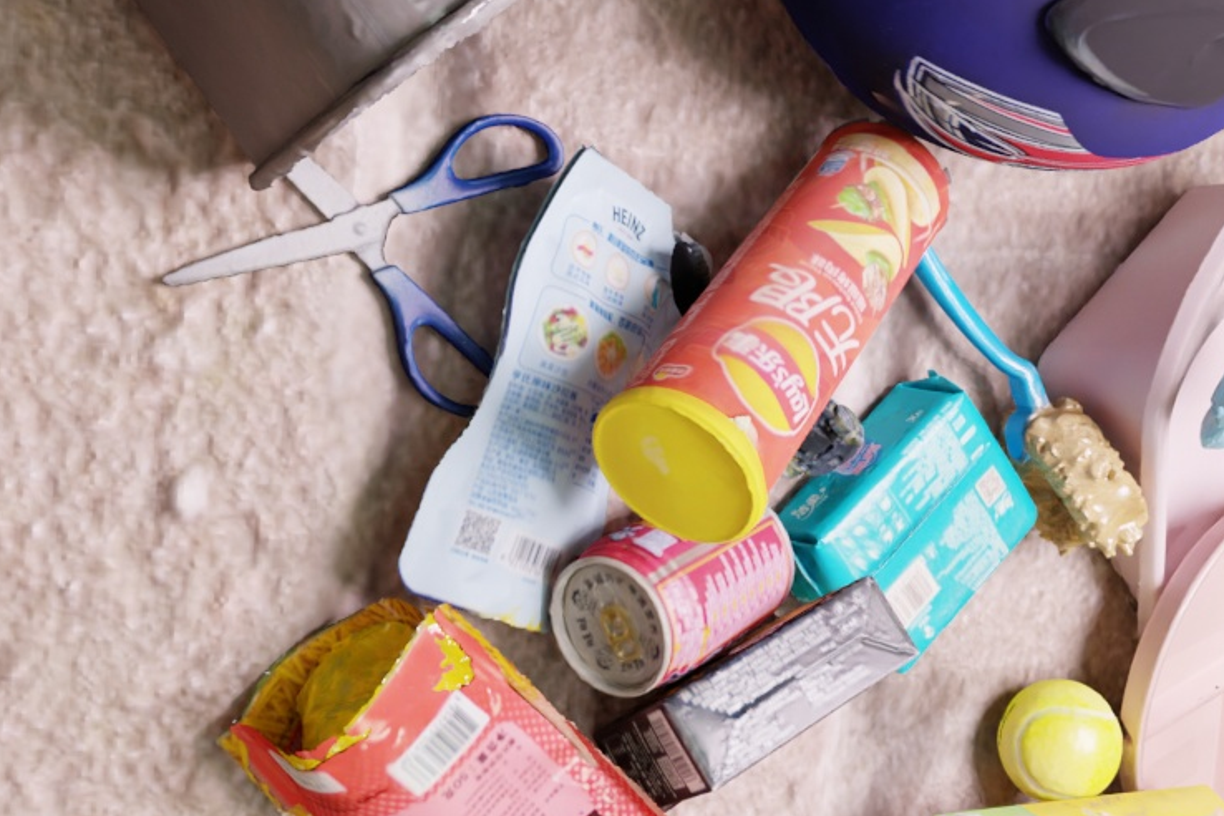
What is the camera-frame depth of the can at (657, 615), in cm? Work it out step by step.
Opposite edges: (562, 654), (781, 522)
Physical size across the view ~ 10.8 cm
Apparent size = sqrt((781 - 562)**2 + (654 - 522)**2) = 256 px
Focal length ~ 1520 px
Distance = focal length * physical size / apparent size = 1520 * 10.8 / 256 = 64.1 cm
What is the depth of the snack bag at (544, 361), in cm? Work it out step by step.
Opposite edges: (643, 185), (473, 614)
Physical size across the view ~ 19.2 cm
Apparent size = sqrt((643 - 473)**2 + (614 - 185)**2) = 461 px
Distance = focal length * physical size / apparent size = 1520 * 19.2 / 461 = 63.3 cm
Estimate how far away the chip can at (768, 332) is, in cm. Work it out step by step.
Opposite edges: (932, 153), (640, 517)
Physical size across the view ~ 19.5 cm
Apparent size = sqrt((932 - 640)**2 + (517 - 153)**2) = 467 px
Distance = focal length * physical size / apparent size = 1520 * 19.5 / 467 = 63.5 cm
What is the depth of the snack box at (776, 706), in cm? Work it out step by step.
Opposite edges: (628, 776), (893, 614)
Physical size across the view ~ 13.7 cm
Apparent size = sqrt((893 - 628)**2 + (776 - 614)**2) = 311 px
Distance = focal length * physical size / apparent size = 1520 * 13.7 / 311 = 67.0 cm
